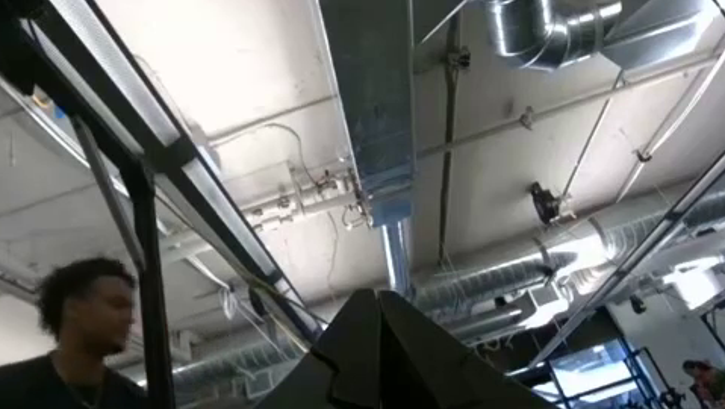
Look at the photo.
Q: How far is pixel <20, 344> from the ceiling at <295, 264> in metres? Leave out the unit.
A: 2.20
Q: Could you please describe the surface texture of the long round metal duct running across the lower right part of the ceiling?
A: It is shiny and silver with ridges running around it.
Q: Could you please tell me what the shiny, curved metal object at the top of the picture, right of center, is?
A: A metal air duct
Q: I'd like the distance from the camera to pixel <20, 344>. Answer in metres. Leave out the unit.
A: 3.57
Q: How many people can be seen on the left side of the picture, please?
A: One
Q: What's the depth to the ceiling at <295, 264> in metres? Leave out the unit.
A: 3.92
